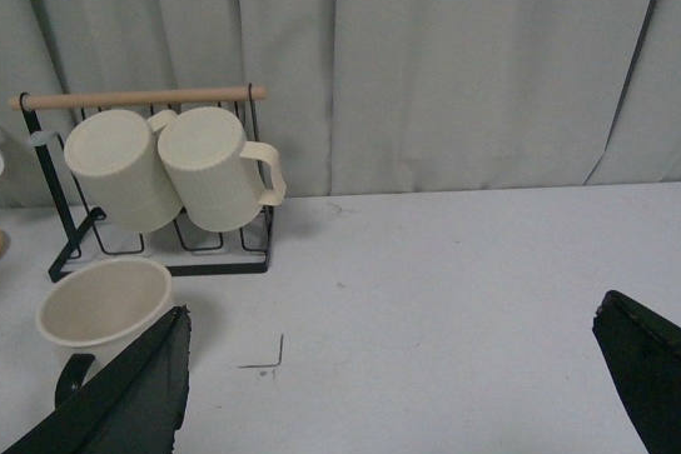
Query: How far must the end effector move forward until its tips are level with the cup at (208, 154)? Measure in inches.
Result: About 12 in.
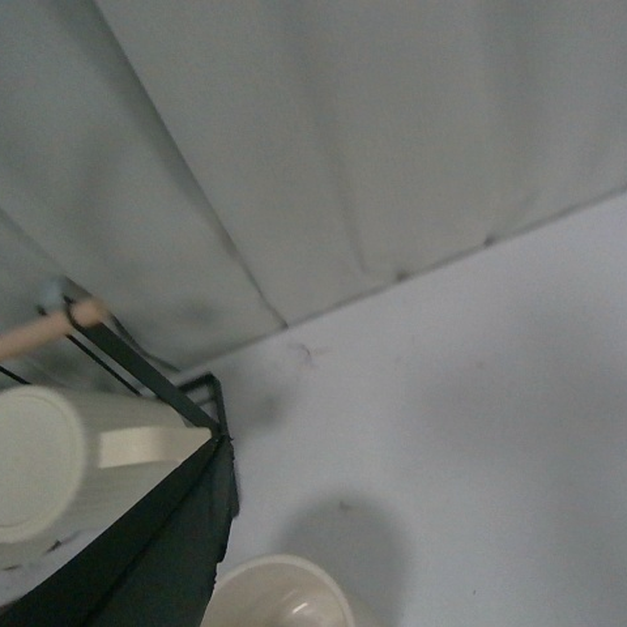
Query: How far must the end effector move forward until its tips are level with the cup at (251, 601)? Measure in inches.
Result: About 4 in.
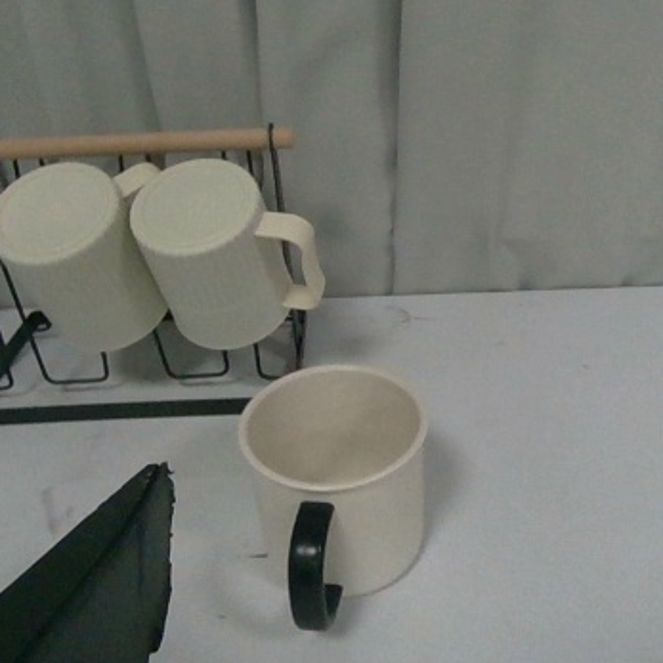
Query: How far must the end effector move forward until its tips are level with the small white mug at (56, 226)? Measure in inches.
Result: About 12 in.
